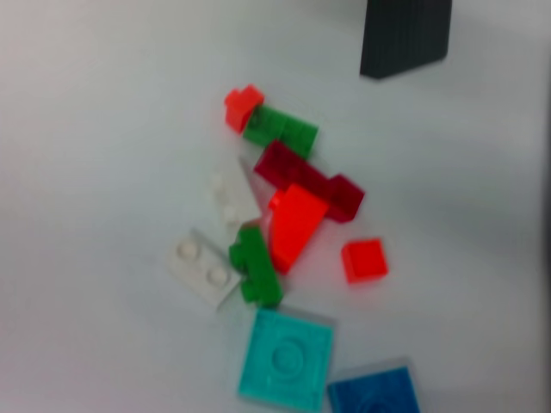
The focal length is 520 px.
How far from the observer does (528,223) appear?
0.26m

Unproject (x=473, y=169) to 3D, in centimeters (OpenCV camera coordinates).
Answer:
(9.6, -2.0, 26.2)

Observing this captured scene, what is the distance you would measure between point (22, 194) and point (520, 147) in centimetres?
23.8

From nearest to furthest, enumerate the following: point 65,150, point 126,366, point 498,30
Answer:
point 126,366 < point 65,150 < point 498,30

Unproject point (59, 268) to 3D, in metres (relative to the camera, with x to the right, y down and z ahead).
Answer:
(-0.088, 0.023, 0.210)

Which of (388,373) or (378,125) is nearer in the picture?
(388,373)

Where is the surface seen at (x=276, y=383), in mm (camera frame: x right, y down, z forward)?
(-1, 66, 198)

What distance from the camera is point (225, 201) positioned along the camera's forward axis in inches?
8.75

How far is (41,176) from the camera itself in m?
0.22

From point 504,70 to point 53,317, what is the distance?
25.7 cm

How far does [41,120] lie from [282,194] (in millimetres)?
112

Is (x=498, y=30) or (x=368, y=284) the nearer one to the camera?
(x=368, y=284)

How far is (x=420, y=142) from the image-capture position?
10.38 inches

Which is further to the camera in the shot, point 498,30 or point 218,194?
point 498,30

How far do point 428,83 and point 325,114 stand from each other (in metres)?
0.06

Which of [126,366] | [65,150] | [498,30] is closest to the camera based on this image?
[126,366]

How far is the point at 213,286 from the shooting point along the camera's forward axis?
207 mm

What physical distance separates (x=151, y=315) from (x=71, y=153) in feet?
0.26

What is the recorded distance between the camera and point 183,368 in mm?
204

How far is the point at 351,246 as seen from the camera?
0.22 meters

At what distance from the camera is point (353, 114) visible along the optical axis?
0.864 feet

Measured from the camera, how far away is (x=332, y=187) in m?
0.23

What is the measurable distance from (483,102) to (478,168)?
0.04m
